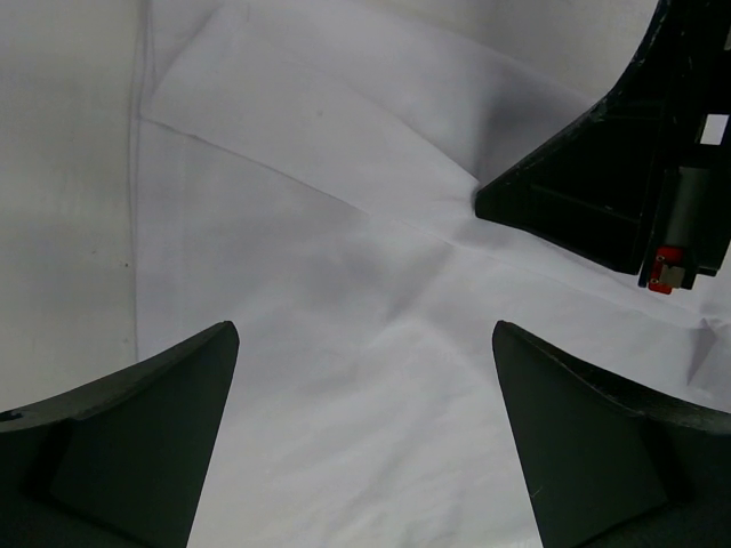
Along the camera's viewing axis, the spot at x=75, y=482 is 6.9 cm out.
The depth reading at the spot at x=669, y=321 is 29.7 cm.
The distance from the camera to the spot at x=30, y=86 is 17.6 cm.
